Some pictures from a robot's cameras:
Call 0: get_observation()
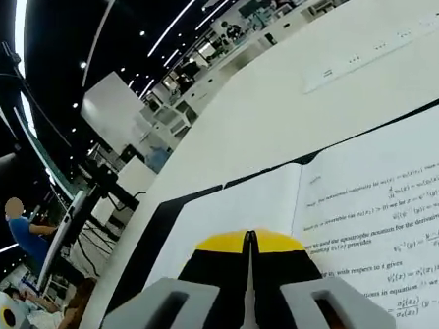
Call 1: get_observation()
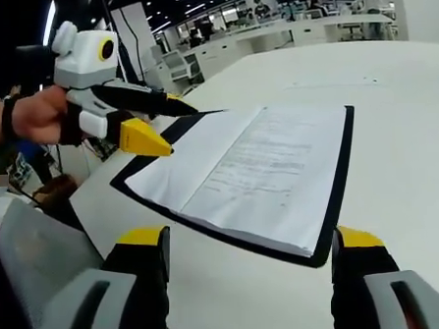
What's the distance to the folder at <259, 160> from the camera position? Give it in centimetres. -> 31.1 cm
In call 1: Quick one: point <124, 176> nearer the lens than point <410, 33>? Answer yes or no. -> yes
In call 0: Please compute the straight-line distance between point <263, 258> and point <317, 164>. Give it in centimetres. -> 9.6 cm
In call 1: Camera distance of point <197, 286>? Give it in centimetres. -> 20.2 cm
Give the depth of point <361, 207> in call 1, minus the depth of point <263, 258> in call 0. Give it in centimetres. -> 10.5 cm
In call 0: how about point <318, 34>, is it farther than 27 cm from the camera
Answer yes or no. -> yes
